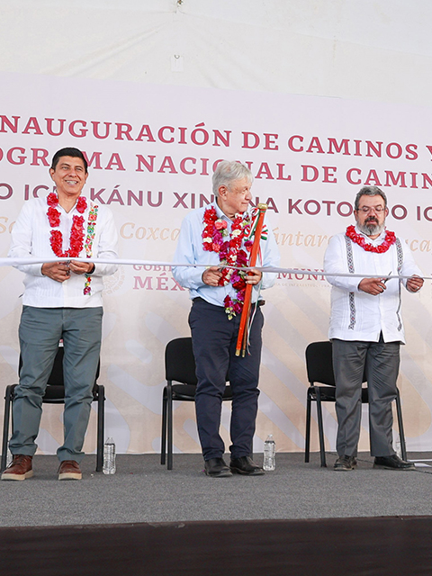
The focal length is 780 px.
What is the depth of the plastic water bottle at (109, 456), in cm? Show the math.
Opposite edges: (108, 438), (108, 474)
Actual span ≈ 18.6 cm
Span in the image = 474 − 438 = 36 px
Distance = focal length × actual span ÷ span in the image = 780 × 18.6 ÷ 36 = 403.0 cm
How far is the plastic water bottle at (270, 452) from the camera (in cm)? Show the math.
Opposite edges: (269, 434), (269, 471)
Actual span ≈ 20.3 cm
Span in the image = 471 − 434 = 37 px
Distance = focal length × actual span ÷ span in the image = 780 × 20.3 ÷ 37 = 427.9 cm
